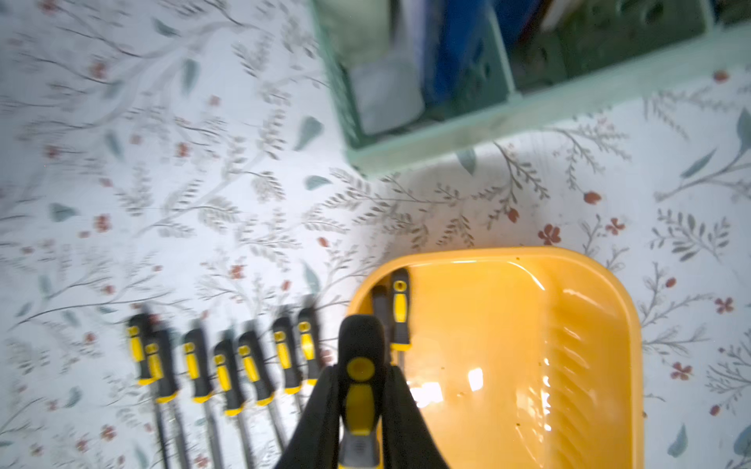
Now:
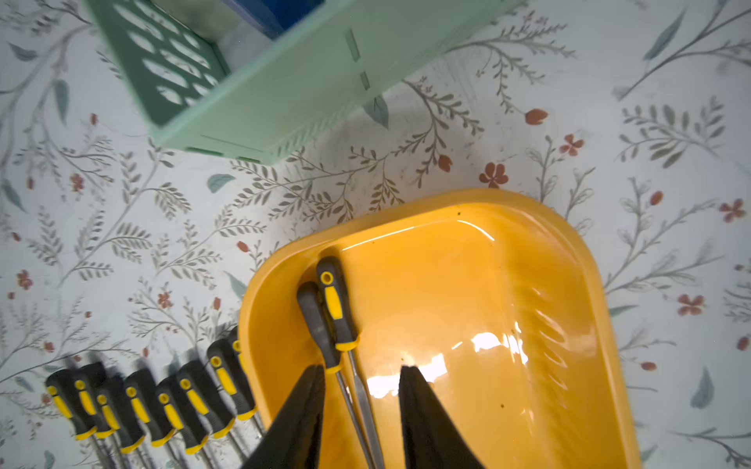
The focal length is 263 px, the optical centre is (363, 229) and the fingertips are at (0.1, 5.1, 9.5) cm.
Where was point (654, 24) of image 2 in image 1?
[692, 152]
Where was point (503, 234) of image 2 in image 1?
[551, 283]
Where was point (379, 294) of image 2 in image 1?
[435, 308]
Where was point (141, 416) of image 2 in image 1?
[191, 371]
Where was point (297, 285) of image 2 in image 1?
[373, 286]
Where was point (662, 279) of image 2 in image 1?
[664, 346]
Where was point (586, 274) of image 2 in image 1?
[631, 331]
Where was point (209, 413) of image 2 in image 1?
[258, 381]
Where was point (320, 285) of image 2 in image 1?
[390, 290]
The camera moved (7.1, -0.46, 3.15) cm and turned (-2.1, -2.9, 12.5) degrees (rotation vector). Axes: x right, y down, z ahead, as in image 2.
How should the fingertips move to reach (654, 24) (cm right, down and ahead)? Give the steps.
In image 1: (692, 152)
Lens distortion: small
Without the rotation = (692, 152) rotated by (2.1, 2.9, -12.5) degrees = (706, 59)
Disparity in x = 706 − 654 = 52 px
Pixels from centre = 706 − 363 = 343 px
Depth = (focal length × move right − pixels from centre × move ahead) ÷ disparity = (263 × 7.1 − 343 × 3.15) ÷ 52 = (1867.3 − 1080.45) ÷ 52 = 786.85 ÷ 52 = 15.1 cm
Right of the camera ≈ 16.8 cm
Down from the camera ≈ -11.0 cm
Offset = (right, down, depth) − fingertips = (16.8, -11.0, 15.1) − (0.1, 5.1, 9.5) = (16.7, -16.1, 5.6) cm
Would the fingertips close on that exact spot? no
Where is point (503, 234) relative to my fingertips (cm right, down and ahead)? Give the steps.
In image 1: (551, 283)
Lens distortion: small
Without the rotation = (551, 283) rotated by (2.1, 2.9, -12.5) degrees = (578, 230)
Disparity in x = 578 − 503 = 75 px
Pixels from centre = 578 − 363 = 215 px
Depth = (focal length × move right − pixels from centre × move ahead) ÷ disparity = (263 × 7.1 − 215 × 3.15) ÷ 75 = (1867.3 − 677.25) ÷ 75 = 1190.05 ÷ 75 = 15.9 cm
Right of the camera = (x − centre x) × depth ÷ focal length = (503 − 363) × 15.9 ÷ 263 = 8.5 cm
Down from the camera = (y − centre y) × depth ÷ focal length = (234 − 229) × 15.9 ÷ 263 = 0.3 cm
Offset = (right, down, depth) − fingertips = (8.5, 0.3, 15.9) − (0.1, 5.1, 9.5) = (8.4, -4.8, 6.4) cm
Would the fingertips close on that exact spot? no
